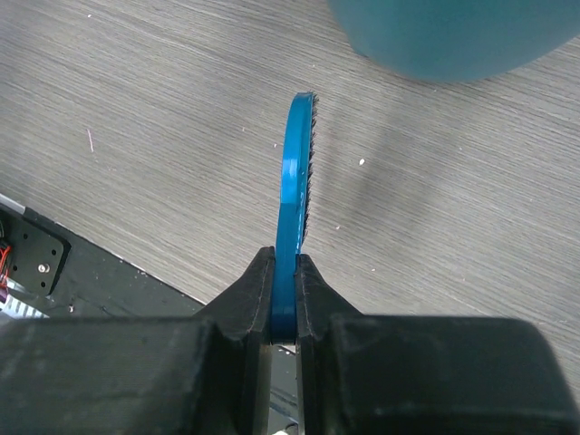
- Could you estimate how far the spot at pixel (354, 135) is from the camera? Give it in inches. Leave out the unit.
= 12.3
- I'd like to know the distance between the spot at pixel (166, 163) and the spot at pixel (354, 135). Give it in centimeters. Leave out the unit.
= 18.6
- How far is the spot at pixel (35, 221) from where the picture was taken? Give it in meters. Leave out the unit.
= 0.389
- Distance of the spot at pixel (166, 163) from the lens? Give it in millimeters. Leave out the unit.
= 352
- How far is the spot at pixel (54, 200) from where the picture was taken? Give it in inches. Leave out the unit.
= 15.1
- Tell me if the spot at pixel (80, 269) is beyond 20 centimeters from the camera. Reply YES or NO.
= YES
